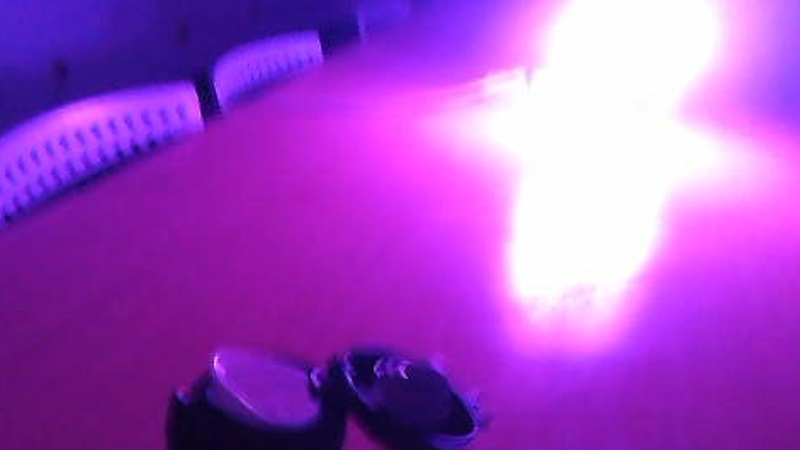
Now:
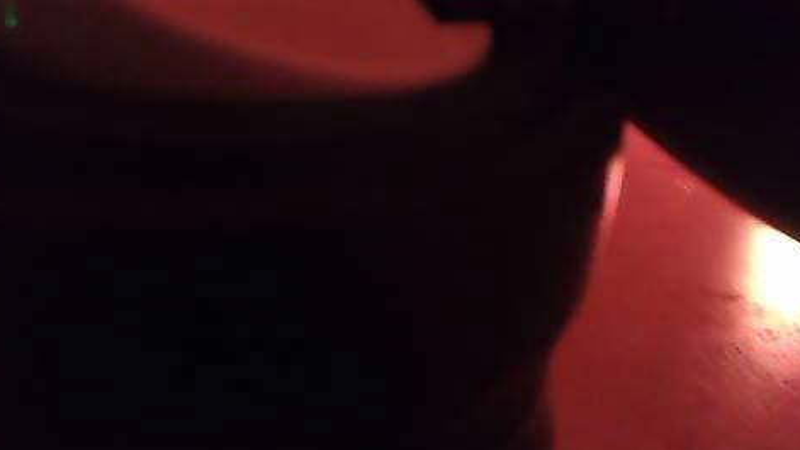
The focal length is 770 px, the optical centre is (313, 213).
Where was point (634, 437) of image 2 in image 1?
hidden
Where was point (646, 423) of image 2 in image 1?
hidden
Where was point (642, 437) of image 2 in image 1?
hidden
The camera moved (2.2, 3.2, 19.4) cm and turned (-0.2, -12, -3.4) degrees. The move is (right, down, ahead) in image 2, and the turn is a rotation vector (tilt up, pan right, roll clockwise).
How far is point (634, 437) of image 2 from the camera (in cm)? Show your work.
Same point in image 1: hidden, so can't triangulate
Depth ≈ 43.4 cm
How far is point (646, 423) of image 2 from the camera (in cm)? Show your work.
Same point in image 1: hidden, so can't triangulate
Depth ≈ 44.5 cm
